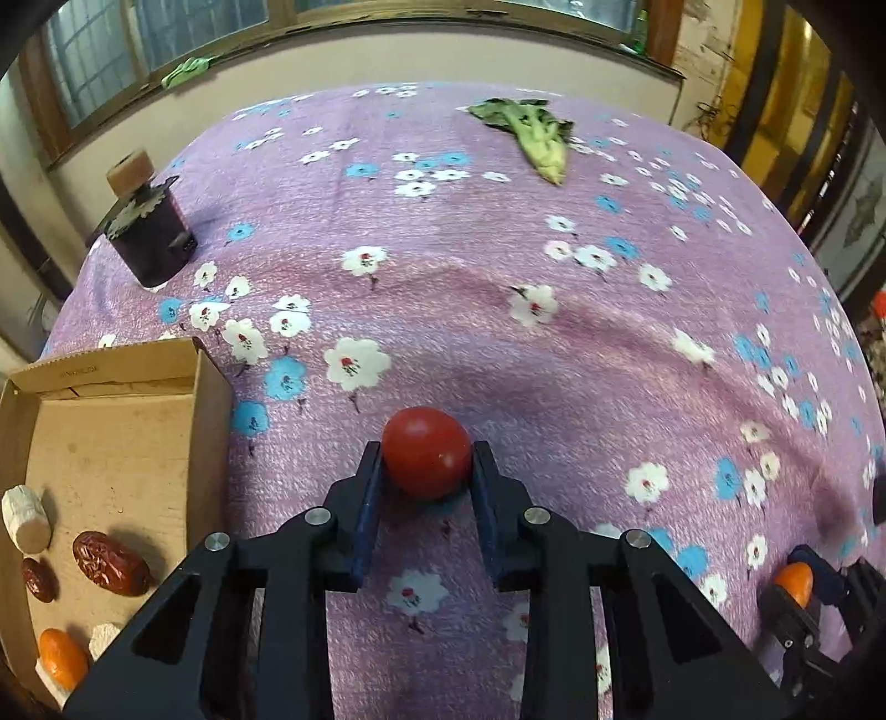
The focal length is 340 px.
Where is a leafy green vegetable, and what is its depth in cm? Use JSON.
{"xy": [531, 135], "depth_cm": 24.0}
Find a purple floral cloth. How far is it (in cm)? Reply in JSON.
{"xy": [499, 309], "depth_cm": 15.3}
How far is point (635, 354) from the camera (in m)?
0.138
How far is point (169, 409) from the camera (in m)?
0.132
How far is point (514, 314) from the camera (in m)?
0.152
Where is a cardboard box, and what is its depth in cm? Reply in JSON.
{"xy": [207, 388], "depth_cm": 11.2}
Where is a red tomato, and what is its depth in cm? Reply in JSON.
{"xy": [427, 452], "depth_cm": 10.5}
